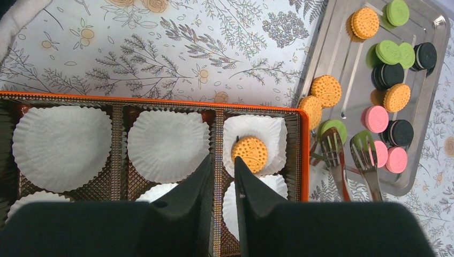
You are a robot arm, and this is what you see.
**From the gripper's fingertips, which is farther away: the pink cookie located at [398, 158] or the tray located at [342, 59]?**
The pink cookie.

**Which item is closer to the fingertips of the robot's gripper, the paper cup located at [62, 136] or the orange cookie located at [249, 148]?**
The orange cookie.

